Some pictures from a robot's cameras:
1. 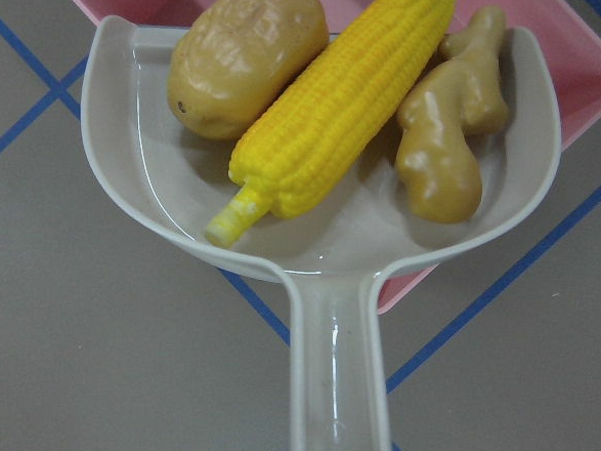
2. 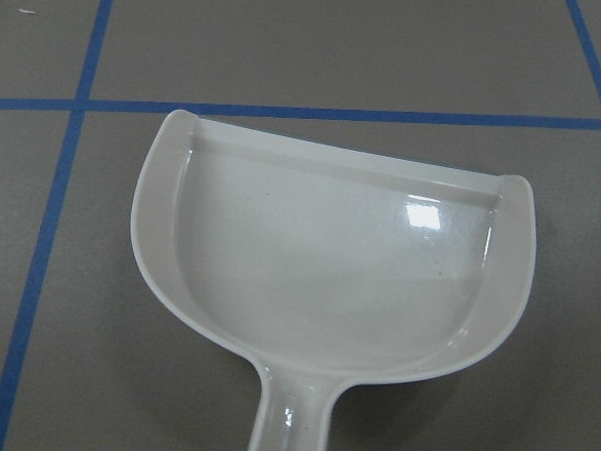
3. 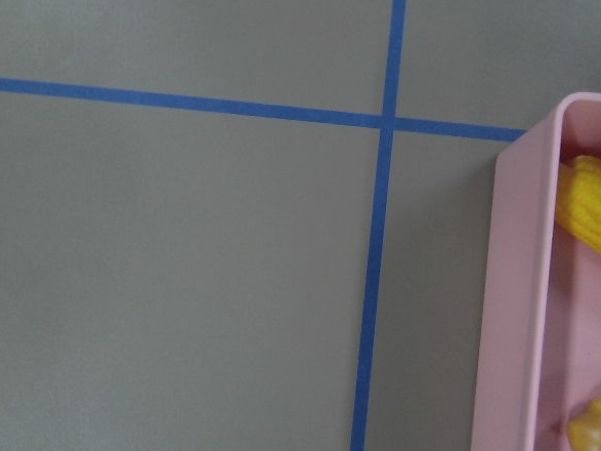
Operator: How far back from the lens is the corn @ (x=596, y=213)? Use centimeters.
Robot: 30.8
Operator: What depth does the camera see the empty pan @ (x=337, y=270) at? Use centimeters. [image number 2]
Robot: 28.6
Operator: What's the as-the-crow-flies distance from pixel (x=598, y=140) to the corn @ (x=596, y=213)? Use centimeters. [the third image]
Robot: 4.8
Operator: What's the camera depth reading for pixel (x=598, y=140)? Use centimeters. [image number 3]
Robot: 31.1
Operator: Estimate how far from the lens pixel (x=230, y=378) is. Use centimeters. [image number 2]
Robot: 26.3
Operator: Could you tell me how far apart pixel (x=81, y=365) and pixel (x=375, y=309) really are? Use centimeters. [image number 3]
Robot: 21.4
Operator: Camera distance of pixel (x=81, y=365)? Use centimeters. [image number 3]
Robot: 34.3
